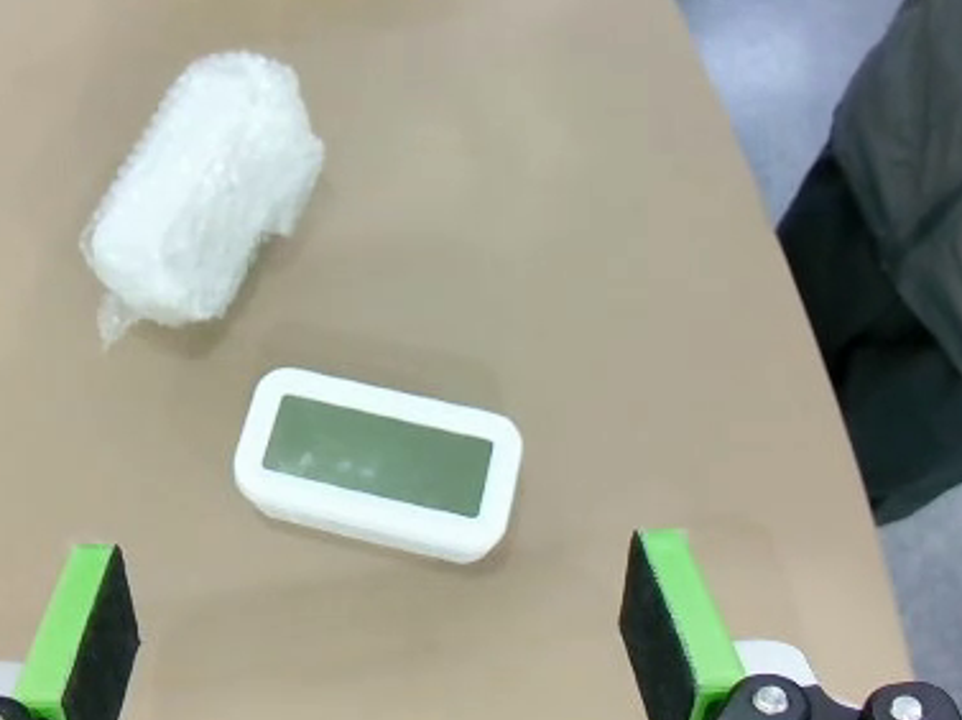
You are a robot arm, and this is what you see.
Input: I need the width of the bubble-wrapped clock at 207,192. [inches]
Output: Maybe 3 in.
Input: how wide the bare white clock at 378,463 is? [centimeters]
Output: My estimate is 7 cm.
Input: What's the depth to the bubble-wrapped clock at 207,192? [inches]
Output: 19 in, roughly.
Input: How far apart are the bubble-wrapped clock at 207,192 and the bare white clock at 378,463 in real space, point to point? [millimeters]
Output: It comes to 166 mm.
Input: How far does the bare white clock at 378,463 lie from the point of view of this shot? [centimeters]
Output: Estimated at 44 cm.
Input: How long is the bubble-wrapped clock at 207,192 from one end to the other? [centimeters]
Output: Maybe 18 cm.
